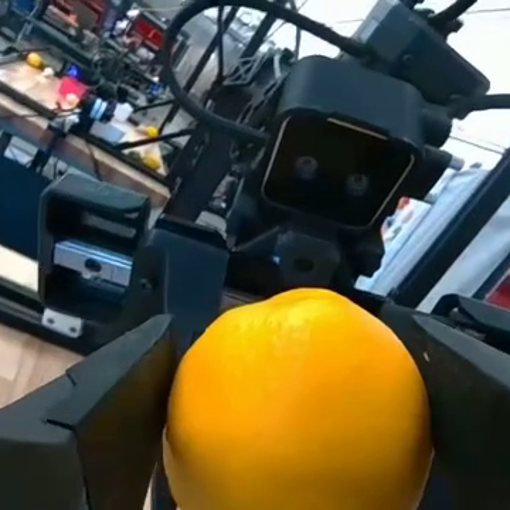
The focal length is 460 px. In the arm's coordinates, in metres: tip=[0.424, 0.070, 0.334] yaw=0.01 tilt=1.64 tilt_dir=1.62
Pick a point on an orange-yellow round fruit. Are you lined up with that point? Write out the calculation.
Orange-yellow round fruit: pixel (299, 424)
Where the gripper would land if lowered straight down: below the image
Error right in the image ≈ -0.002 m
Error up in the image ≈ -0.034 m (measured parallel to the ground, though from here the point appears above the landing spot)
Image right, in the arm's axes = (cos(yaw), sin(yaw)) = (cos(0.01), sin(0.01)) = (1.000, 0.010)
Image up, in the arm's axes = (-sin(yaw), cos(yaw)) = (-0.010, 1.000)
Move = error right * image right + error up * image up = -0.002 * (1.000, 0.010) + (-0.034) * (-0.010, 1.000) = (-0.002, -0.034) m
Target = tip + move = (0.424, 0.070) + (-0.002, -0.034) = (0.422, 0.036) m
Distance to move = sqrt((-0.002)^2 + (-0.034)^2) = 0.034 m
Lined up (within 0.02 m)? 0.034 >= 0.02, so no
